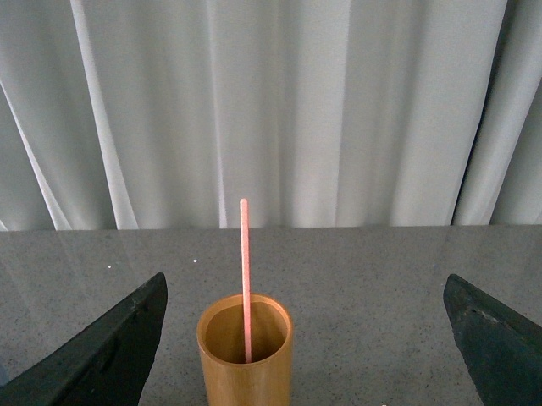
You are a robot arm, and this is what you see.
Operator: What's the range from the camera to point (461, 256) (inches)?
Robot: 22.7 in
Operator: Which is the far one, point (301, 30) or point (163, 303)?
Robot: point (301, 30)
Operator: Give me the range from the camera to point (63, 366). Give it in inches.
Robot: 2.5 in
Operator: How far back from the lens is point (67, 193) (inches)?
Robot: 24.0 in
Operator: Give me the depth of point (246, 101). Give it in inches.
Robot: 20.9 in
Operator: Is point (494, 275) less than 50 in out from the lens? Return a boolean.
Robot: true
